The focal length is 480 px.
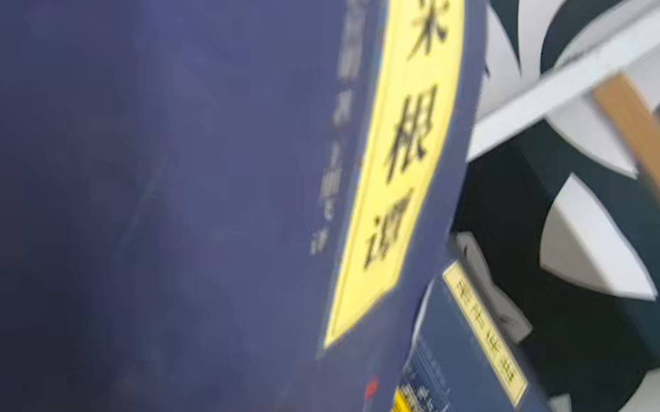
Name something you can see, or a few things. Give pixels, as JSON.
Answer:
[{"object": "cover", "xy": [38, 137]}]

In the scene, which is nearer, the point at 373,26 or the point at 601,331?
the point at 373,26

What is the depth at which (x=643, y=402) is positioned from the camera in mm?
553

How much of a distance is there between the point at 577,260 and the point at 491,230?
0.234 ft

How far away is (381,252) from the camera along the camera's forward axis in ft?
0.388

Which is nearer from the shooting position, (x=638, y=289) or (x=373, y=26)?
(x=373, y=26)

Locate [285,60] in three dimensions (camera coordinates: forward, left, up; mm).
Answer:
(66, 6, 18)

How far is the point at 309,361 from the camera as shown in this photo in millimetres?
107

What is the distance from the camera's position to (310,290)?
0.313 ft

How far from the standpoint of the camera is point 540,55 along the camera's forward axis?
1.687 ft

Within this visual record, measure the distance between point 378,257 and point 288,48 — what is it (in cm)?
6.3

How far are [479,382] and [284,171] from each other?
1.016 feet

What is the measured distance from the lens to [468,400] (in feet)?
1.069

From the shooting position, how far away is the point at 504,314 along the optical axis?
569 mm

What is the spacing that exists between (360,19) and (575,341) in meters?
0.546

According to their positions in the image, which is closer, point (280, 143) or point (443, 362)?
point (280, 143)

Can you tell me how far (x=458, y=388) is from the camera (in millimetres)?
324

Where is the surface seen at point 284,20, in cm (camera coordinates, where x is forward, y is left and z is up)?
(6.3, 0.6, 2.3)
